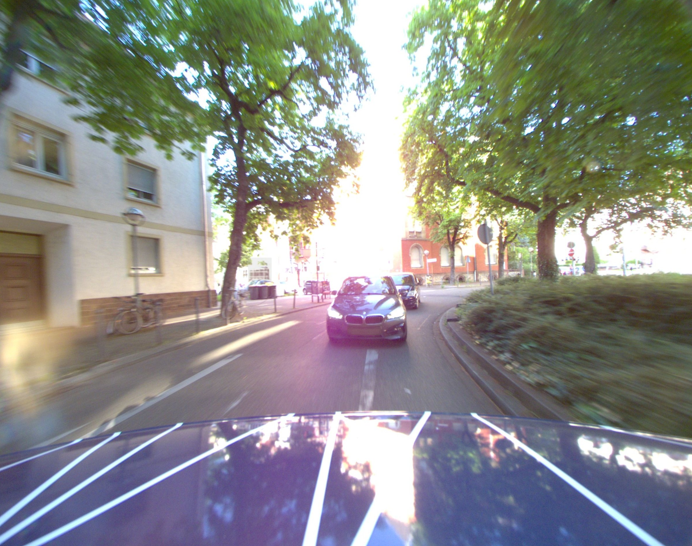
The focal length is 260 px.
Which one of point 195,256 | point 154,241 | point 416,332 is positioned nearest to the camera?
point 416,332

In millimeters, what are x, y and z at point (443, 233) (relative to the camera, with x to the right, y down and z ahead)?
(9200, -3674, 25455)

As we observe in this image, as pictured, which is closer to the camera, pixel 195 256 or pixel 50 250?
pixel 50 250

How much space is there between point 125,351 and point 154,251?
6.47m

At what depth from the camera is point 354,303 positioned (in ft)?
19.9

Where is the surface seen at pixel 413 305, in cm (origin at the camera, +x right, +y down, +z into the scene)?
(272, 131, 1074)

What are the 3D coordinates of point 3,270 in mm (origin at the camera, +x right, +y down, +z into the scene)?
(-9980, -56, 7427)

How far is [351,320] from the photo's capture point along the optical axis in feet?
17.8

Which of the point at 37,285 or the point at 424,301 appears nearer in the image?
the point at 37,285

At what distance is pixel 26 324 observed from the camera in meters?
7.80

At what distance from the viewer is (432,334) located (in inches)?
279

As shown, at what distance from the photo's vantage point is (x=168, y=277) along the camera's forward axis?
1160cm

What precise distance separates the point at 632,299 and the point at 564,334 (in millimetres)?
1763

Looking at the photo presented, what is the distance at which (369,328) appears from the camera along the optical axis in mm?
5466

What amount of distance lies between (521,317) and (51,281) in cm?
1305

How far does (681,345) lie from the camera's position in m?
3.71

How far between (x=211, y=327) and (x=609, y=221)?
2170 cm

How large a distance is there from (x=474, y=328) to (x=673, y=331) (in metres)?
2.72

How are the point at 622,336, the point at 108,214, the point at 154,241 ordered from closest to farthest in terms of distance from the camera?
1. the point at 622,336
2. the point at 108,214
3. the point at 154,241

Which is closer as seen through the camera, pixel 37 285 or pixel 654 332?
pixel 654 332

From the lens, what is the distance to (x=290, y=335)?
760 cm

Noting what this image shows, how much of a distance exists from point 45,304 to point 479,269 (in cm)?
3597

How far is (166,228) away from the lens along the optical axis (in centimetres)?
1165
